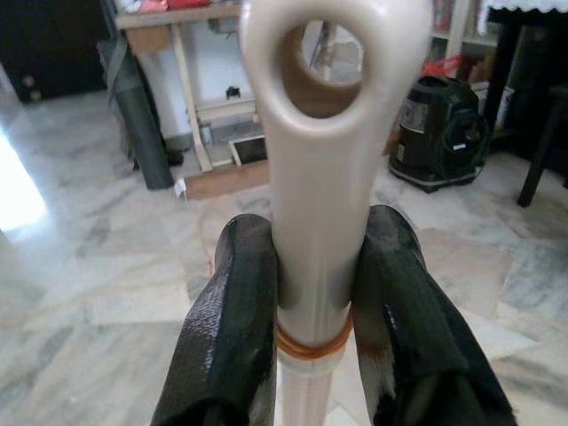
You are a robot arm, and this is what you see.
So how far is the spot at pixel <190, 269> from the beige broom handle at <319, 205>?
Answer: About 116.0 cm, straight-line.
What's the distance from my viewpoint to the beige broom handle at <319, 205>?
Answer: Its depth is about 6.8 cm.
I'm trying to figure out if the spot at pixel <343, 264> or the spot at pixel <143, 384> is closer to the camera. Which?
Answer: The spot at pixel <343, 264>.
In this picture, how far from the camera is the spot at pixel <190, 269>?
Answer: The depth is 116.9 cm.
